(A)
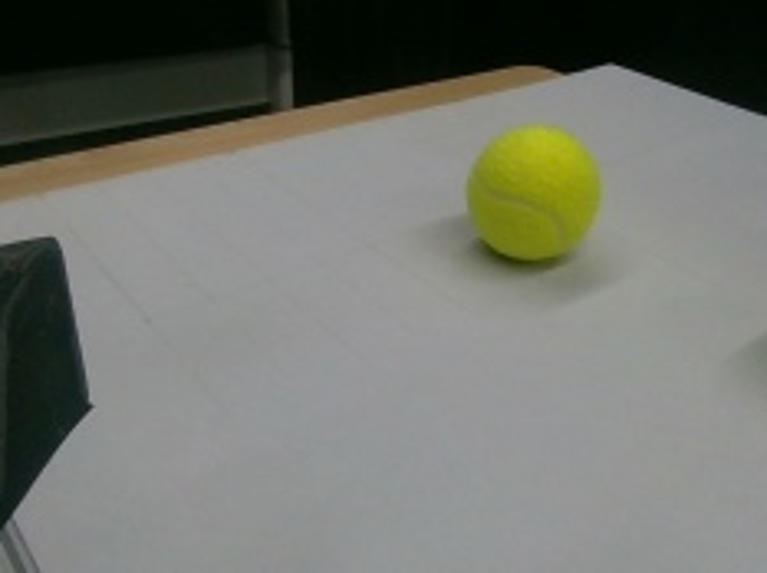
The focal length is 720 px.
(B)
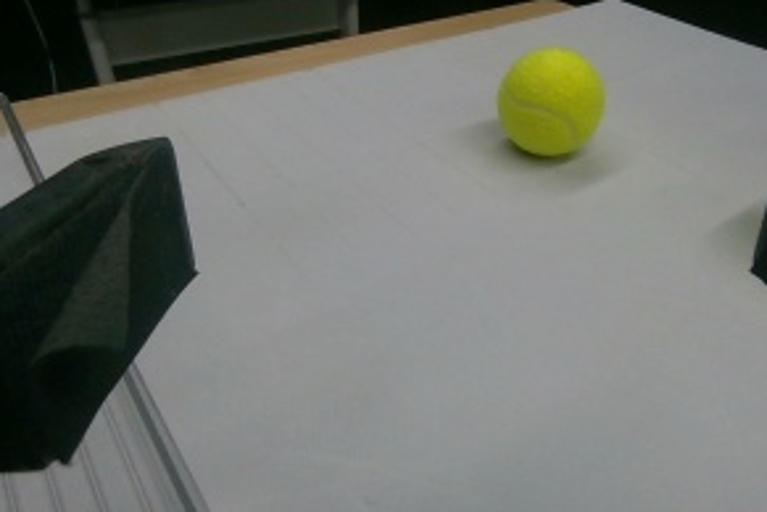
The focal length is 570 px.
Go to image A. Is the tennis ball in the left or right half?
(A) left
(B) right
(B)

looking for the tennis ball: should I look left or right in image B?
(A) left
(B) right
(B)

